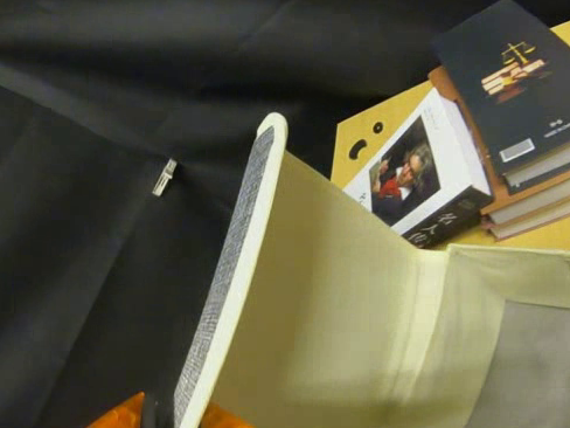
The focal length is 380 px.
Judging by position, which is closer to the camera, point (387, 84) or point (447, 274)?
point (447, 274)

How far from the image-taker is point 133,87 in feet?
2.566

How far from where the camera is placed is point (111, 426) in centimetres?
9.7

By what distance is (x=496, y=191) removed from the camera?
35.5 centimetres

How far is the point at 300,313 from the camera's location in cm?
17.6

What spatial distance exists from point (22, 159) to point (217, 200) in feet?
1.658

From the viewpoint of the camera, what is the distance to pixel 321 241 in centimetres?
19.2

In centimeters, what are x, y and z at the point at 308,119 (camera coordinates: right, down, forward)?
(6.1, -23.3, 82.0)

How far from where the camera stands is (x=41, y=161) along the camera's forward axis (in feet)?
2.456

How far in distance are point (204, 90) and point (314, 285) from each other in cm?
71.1

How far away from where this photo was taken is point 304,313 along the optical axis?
17.7cm

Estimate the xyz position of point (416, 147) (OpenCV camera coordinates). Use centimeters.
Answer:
(17.2, -9.6, 46.6)

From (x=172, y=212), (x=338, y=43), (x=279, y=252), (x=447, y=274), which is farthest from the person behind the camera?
(x=172, y=212)

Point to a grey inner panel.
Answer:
[544, 405]

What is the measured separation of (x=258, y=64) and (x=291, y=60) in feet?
0.219

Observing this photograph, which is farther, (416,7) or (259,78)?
(259,78)

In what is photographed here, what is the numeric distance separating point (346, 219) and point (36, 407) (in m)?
0.775

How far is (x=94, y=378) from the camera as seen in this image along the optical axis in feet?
2.178
